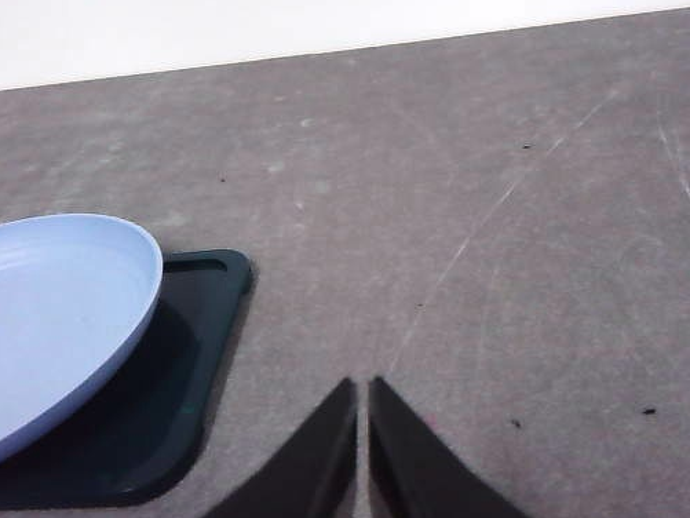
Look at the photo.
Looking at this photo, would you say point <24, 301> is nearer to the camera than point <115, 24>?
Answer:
Yes.
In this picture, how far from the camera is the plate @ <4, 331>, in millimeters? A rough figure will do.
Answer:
334 mm.
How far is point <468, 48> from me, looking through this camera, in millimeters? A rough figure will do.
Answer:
644 mm.
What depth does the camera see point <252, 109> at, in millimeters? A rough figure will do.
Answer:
581 mm.
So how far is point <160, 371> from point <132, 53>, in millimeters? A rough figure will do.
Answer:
513 mm.
